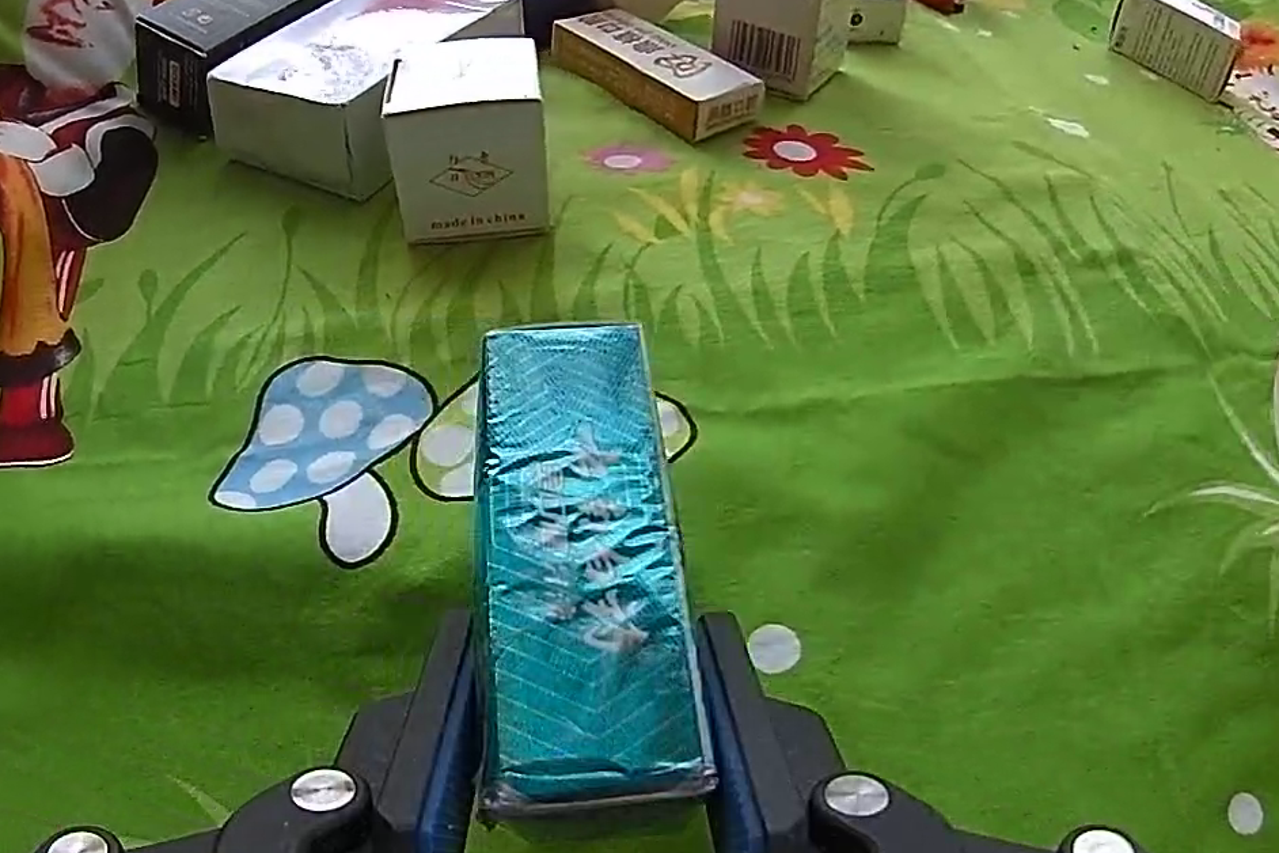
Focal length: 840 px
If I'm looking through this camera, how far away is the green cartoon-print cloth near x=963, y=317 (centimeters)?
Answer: about 20.4 cm
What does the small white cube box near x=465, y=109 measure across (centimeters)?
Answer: about 4.0 cm
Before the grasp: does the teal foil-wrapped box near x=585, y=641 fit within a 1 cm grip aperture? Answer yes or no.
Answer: no
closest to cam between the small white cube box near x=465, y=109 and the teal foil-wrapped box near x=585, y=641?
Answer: the teal foil-wrapped box
